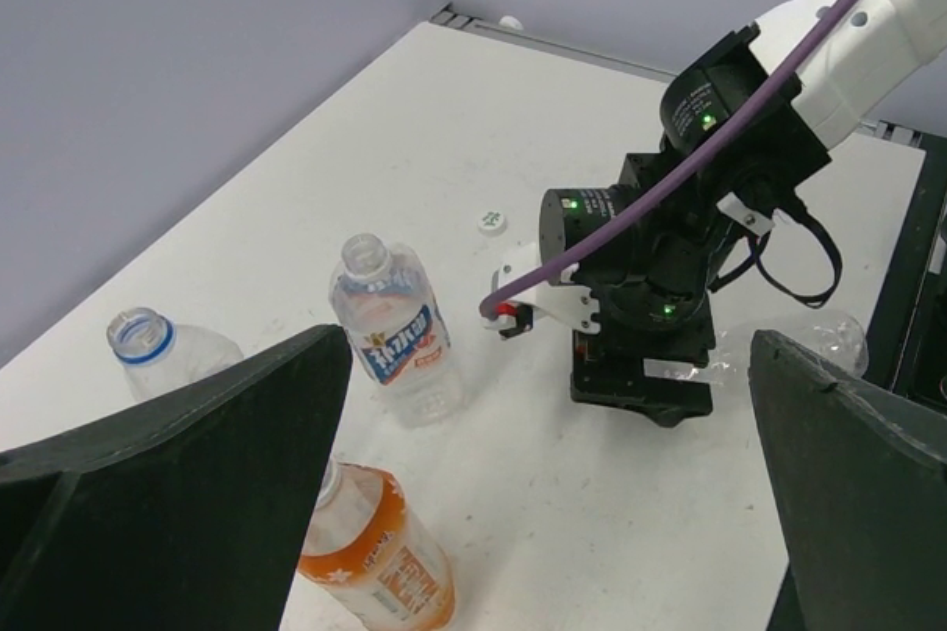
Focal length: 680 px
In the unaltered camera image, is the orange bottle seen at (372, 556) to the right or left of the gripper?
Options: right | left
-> left
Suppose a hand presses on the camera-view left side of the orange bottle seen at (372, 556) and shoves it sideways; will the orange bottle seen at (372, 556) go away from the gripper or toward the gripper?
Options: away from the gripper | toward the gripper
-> toward the gripper
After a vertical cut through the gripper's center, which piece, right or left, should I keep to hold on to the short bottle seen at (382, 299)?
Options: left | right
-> left
